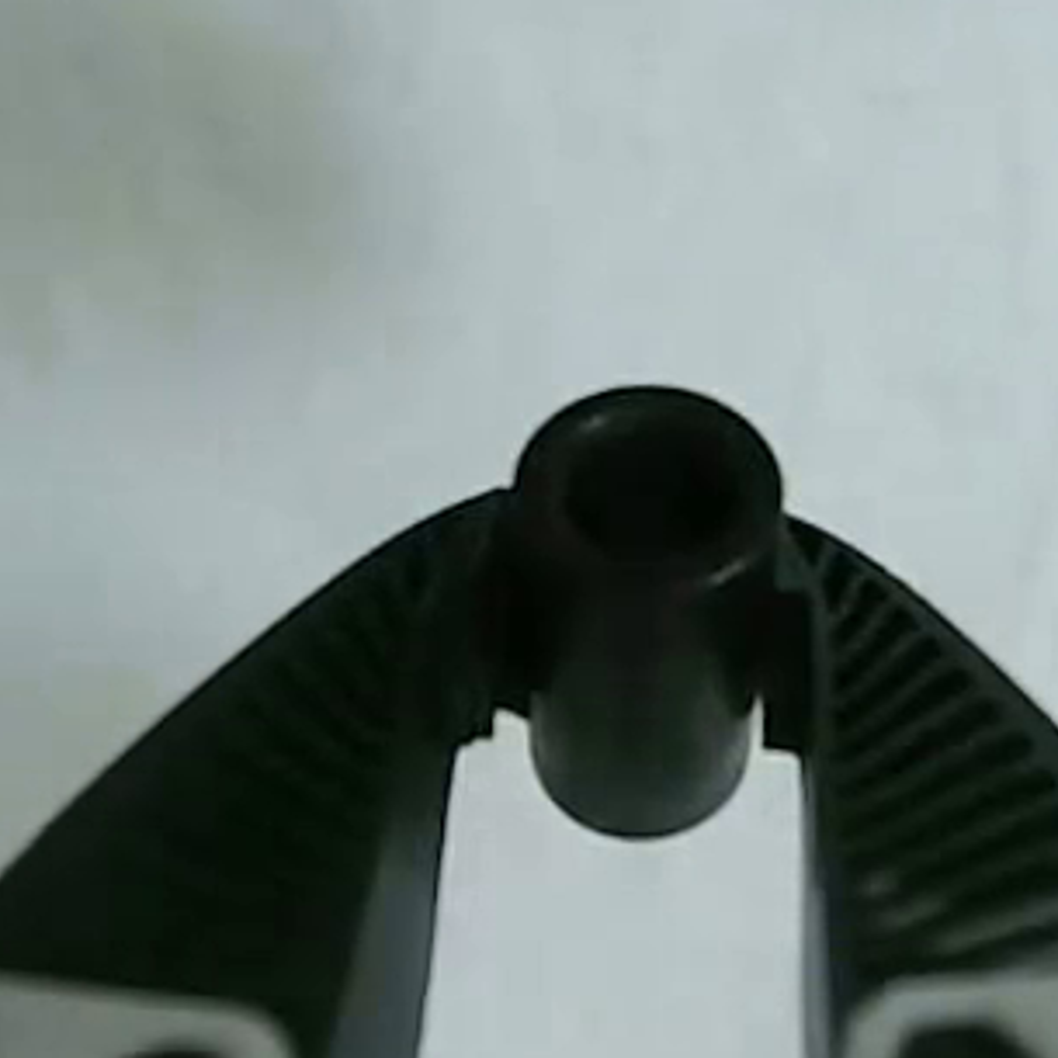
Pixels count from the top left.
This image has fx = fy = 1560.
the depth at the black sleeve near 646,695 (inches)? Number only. 4.7
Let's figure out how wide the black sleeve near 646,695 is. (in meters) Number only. 0.020
